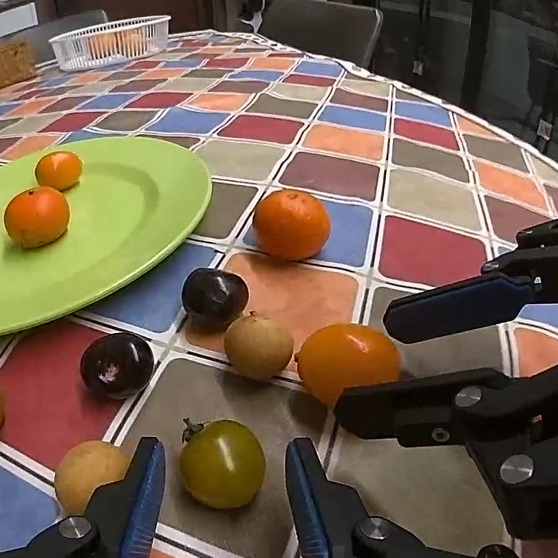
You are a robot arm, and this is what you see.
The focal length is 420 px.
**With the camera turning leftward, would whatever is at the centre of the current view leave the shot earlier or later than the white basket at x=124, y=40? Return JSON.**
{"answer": "earlier"}

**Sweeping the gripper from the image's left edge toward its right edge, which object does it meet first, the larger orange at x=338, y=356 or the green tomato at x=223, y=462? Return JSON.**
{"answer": "the green tomato"}

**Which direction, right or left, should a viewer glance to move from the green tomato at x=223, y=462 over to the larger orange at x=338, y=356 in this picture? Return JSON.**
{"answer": "right"}

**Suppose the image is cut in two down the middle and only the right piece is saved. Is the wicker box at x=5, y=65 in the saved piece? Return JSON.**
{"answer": "no"}

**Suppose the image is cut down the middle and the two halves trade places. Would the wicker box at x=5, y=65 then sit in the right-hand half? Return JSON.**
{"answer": "yes"}

